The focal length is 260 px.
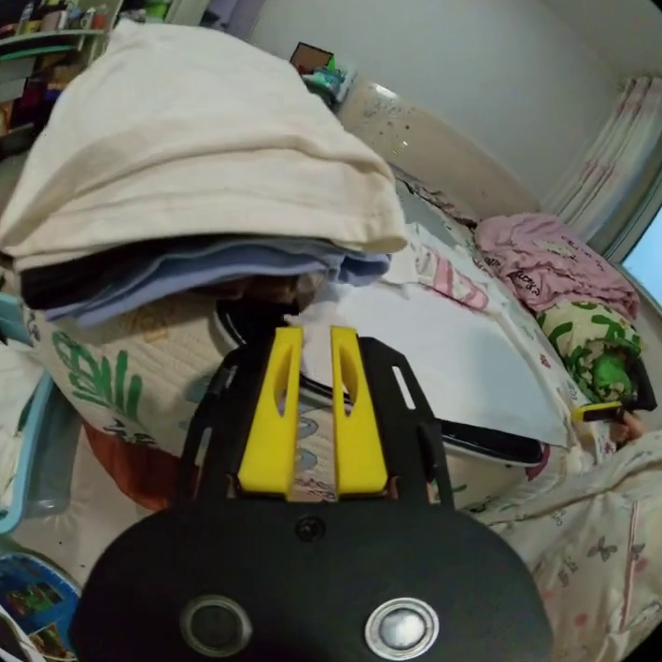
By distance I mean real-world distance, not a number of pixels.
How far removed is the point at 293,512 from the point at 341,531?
0.45 inches

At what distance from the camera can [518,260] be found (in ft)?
3.471

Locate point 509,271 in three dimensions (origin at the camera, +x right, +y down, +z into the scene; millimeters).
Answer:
(844, -274, 1057)

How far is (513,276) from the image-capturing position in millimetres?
1066

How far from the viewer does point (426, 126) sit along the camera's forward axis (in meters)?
1.732

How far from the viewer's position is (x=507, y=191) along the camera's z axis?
1930 mm

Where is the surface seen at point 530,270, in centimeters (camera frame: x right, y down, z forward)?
(95.2, -27.8, 101.8)

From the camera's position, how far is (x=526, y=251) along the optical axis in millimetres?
1097

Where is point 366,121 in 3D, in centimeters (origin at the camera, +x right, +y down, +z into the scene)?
(32.1, -174.0, 176.5)

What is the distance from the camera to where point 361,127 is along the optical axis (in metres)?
1.798

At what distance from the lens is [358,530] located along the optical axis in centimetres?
4.7

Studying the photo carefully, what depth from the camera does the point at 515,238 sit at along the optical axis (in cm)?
120.3

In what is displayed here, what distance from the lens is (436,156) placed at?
1866 mm
